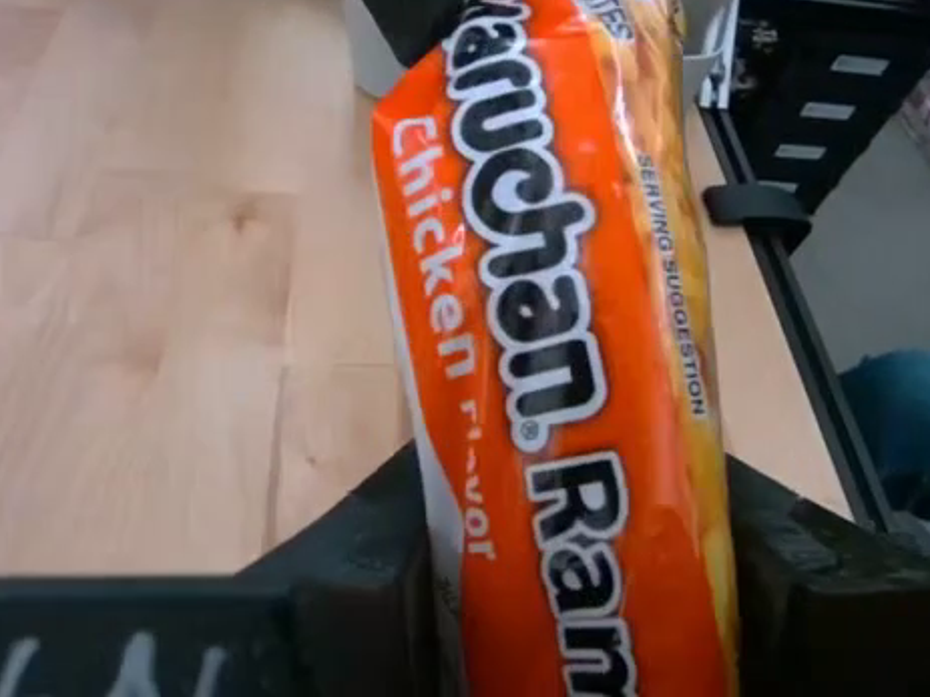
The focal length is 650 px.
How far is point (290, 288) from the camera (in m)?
0.284
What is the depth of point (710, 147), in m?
0.385
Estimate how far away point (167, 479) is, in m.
0.231
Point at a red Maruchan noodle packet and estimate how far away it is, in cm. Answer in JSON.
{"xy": [545, 246], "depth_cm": 6.6}
